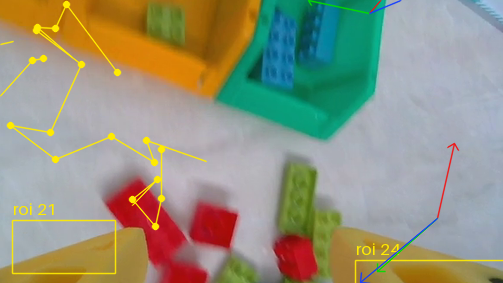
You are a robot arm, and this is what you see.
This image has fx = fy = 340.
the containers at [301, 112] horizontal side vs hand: right
